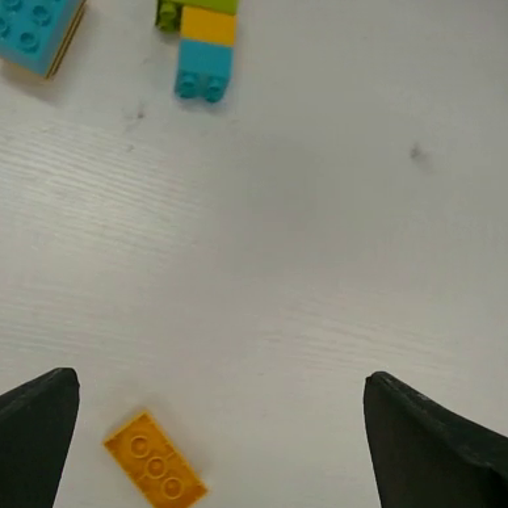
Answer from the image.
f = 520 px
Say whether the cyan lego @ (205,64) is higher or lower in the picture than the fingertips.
higher
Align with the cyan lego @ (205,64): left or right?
left
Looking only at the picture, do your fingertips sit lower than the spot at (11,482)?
no
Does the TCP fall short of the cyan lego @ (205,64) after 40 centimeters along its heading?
no
